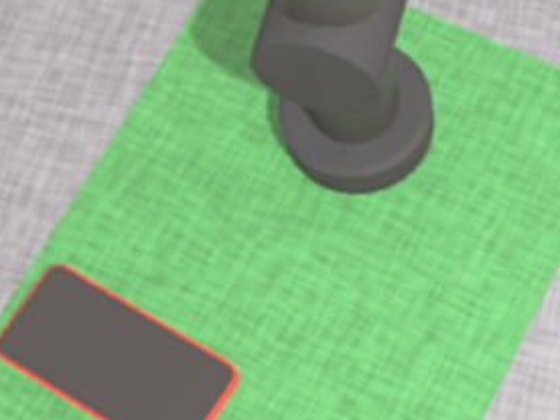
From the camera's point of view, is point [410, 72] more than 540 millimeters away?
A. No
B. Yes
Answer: B
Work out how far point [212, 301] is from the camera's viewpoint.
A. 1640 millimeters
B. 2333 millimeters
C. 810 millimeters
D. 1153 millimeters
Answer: C
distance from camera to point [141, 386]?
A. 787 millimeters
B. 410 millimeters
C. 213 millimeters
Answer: A
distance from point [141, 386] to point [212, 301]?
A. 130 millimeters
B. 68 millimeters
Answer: B
